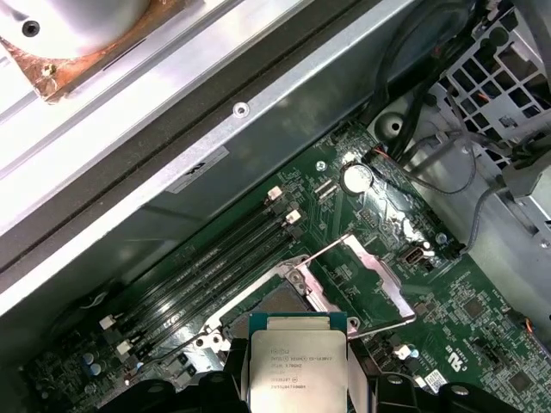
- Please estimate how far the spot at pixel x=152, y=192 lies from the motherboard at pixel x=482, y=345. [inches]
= 9.7
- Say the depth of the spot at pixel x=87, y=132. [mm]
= 281
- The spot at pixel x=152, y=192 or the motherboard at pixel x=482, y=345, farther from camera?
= motherboard at pixel x=482, y=345
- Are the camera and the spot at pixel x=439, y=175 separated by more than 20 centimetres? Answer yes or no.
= yes
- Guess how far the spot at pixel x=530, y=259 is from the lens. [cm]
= 25.5
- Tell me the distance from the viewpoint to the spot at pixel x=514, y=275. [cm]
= 25.4
